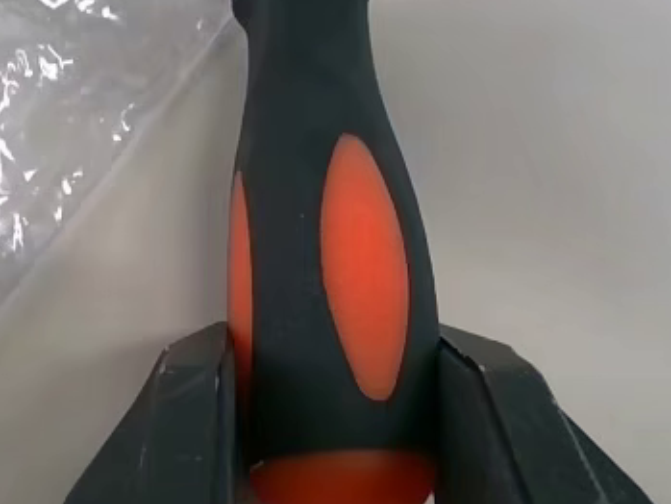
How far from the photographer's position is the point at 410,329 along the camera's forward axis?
84 millimetres

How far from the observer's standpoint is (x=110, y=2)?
0.119 m

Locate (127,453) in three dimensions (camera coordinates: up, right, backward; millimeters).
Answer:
(-18, -19, -65)

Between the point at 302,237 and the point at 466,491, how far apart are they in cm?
3.2

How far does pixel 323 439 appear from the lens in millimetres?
78

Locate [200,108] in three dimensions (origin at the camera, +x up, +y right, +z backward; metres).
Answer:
(0.023, -0.022, -0.121)

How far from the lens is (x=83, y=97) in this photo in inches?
4.39

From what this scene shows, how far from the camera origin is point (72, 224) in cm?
10.3

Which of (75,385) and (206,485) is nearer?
(206,485)

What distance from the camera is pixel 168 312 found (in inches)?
4.04

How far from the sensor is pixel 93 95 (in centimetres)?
11.2

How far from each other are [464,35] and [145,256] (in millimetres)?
90

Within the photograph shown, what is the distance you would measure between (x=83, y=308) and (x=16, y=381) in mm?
13

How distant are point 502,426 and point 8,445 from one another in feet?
0.189

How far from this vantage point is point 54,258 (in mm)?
100

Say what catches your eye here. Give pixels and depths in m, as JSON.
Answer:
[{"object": "screwdriver", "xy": [333, 216], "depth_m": 0.087}]

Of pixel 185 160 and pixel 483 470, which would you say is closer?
pixel 483 470

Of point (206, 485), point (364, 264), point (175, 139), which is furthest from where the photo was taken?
point (175, 139)
